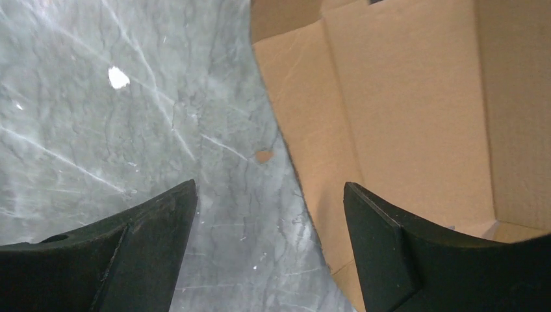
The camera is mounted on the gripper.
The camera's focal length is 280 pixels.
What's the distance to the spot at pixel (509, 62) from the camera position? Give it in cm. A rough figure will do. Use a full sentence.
The z-distance from the camera to the spot at pixel (509, 62) is 17 centimeters.
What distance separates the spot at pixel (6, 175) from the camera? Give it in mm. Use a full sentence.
The z-distance from the camera to the spot at pixel (6, 175) is 129 millimeters.
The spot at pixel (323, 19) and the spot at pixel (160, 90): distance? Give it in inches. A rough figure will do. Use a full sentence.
The estimated distance from the spot at pixel (160, 90) to the spot at pixel (323, 19) is 4 inches.
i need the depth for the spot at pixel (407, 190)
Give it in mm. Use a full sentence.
From the viewpoint of this photo, the spot at pixel (407, 190) is 202 millimeters away.
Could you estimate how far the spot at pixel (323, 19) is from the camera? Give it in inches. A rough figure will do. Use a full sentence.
Seen from the camera, the spot at pixel (323, 19) lies at a depth of 7 inches.
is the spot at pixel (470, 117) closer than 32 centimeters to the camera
Yes.
